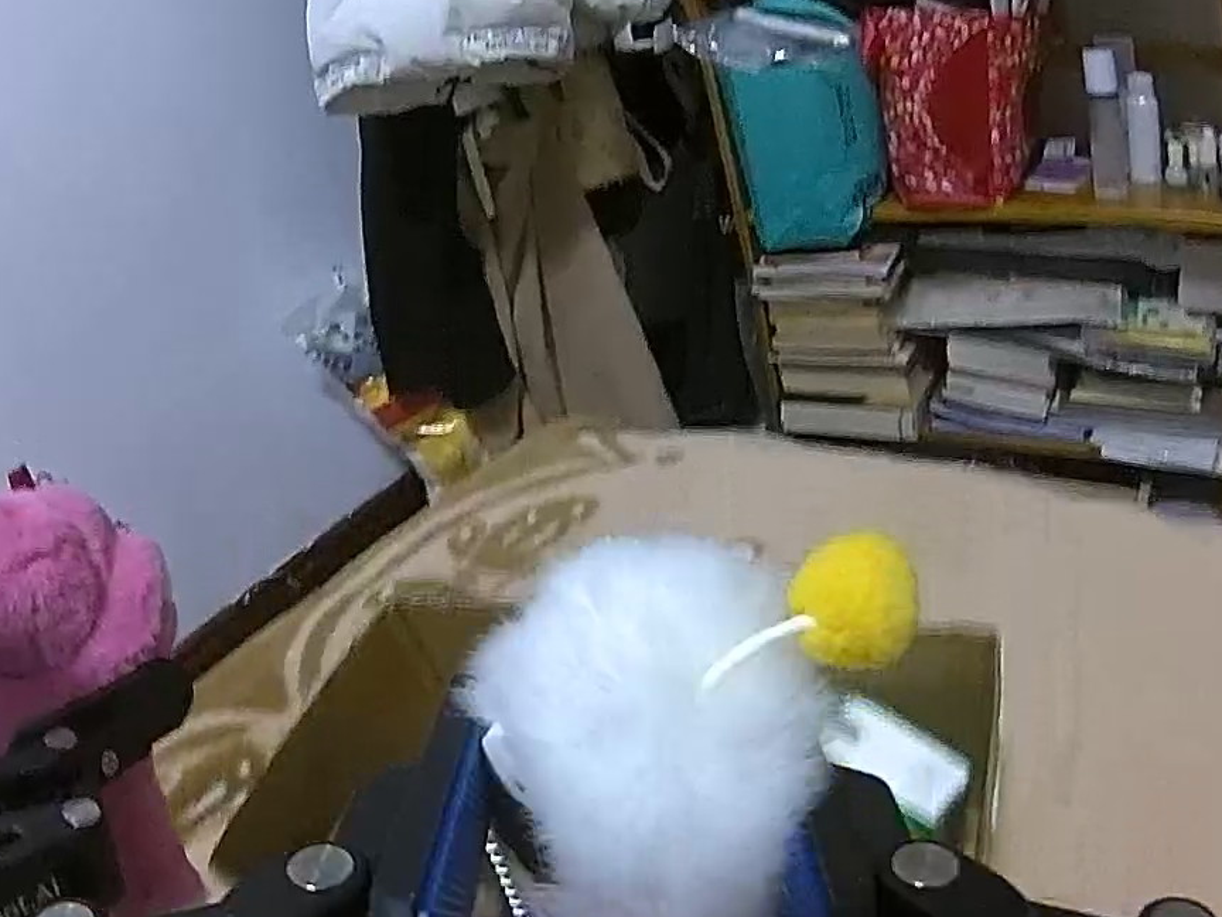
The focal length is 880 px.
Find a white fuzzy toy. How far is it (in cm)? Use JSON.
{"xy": [666, 793], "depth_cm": 9.3}
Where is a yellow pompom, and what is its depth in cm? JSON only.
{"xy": [847, 621], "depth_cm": 9.8}
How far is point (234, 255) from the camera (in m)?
1.20
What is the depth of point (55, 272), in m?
1.00
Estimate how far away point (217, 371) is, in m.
1.21
